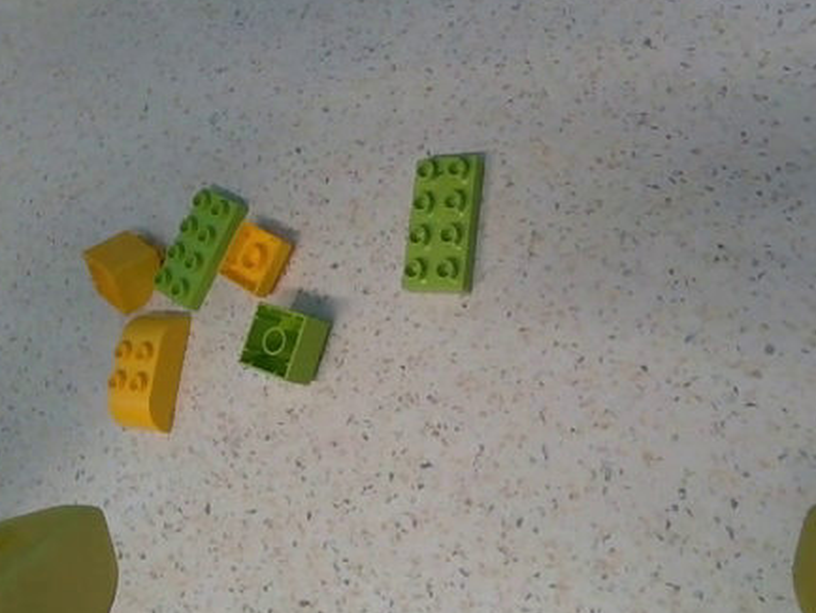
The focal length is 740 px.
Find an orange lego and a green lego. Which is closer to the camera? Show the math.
Orange lego: pixel (144, 383), depth: about 38.2 cm
Green lego: pixel (441, 246), depth: about 33.7 cm
Comparison: 33.7 < 38.2
Closer to the camera: green lego
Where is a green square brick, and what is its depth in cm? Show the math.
Location: (285, 340)
Opposite edges: (248, 331), (322, 356)
Span in pixels = sqrt((322 - 248)^2 + (356 - 331)^2) = 78 px
Physical span: about 3.8 cm
Depth = focal length * physical span / span in pixels = 740 * 3.8 / 78 = 36.1 cm
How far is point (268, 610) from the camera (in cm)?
33.9
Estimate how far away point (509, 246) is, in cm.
33.2
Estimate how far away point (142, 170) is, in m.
0.457
